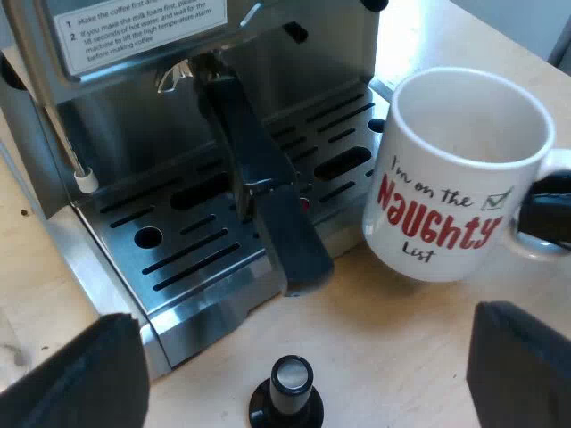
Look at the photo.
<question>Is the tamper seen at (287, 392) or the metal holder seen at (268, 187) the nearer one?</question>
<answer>metal holder</answer>
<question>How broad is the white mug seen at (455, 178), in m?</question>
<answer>0.084</answer>
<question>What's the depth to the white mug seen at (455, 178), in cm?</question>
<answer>28.0</answer>
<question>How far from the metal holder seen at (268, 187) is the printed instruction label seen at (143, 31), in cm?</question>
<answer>7.7</answer>
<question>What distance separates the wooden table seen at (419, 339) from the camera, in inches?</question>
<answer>16.0</answer>
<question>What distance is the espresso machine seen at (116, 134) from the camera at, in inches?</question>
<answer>14.2</answer>
